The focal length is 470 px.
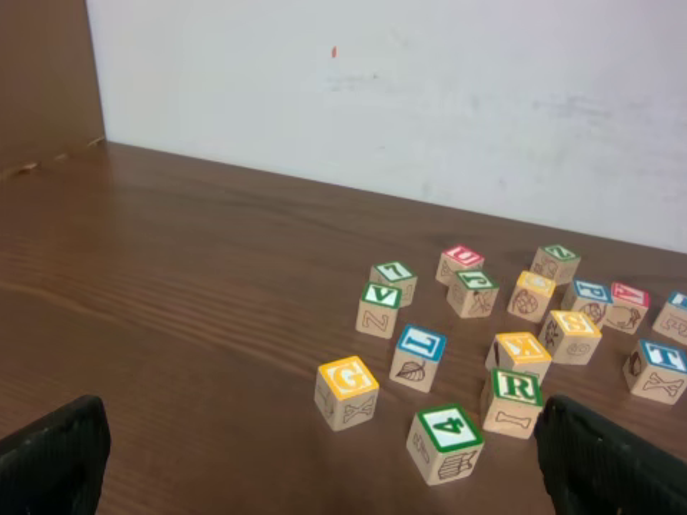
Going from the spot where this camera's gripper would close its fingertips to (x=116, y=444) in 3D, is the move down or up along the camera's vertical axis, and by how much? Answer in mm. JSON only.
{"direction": "down", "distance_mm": 76}

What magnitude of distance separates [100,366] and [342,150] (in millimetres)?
409

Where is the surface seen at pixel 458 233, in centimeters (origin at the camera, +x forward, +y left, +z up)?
(55.1, -13.3, 2.8)

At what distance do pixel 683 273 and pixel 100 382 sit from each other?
587 millimetres

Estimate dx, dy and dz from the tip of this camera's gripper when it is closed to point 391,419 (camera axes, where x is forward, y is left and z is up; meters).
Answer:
(0.212, -0.037, -0.073)

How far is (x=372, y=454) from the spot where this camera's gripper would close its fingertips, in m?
0.208

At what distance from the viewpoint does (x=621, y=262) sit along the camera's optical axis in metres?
0.536

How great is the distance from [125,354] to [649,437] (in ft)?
1.204

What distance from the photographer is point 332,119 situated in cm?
60.2

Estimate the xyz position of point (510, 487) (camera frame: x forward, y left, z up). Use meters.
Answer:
(0.276, -0.097, -0.135)

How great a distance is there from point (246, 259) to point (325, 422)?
0.205 metres

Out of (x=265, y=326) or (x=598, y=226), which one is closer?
(x=265, y=326)

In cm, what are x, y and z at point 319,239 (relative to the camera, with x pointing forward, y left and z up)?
(50.5, 2.7, 1.9)

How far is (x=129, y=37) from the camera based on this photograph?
61.5 centimetres

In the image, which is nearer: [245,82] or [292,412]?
[292,412]

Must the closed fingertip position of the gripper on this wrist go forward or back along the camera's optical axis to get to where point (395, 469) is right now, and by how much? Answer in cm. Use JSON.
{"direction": "forward", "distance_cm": 18.1}

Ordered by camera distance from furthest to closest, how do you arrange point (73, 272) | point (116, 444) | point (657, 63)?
1. point (657, 63)
2. point (73, 272)
3. point (116, 444)

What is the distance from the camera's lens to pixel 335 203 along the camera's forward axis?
1.921ft

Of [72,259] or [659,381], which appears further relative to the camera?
[72,259]

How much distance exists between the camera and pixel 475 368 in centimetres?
35.9

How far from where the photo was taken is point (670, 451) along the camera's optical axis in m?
0.314

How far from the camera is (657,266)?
0.535 m

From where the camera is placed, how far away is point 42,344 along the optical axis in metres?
0.324

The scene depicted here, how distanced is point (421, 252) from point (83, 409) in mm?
441

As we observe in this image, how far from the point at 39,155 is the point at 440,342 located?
56.9cm

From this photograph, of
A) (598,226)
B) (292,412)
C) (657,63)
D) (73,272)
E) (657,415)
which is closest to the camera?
(292,412)

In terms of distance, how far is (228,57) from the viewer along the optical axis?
0.596m
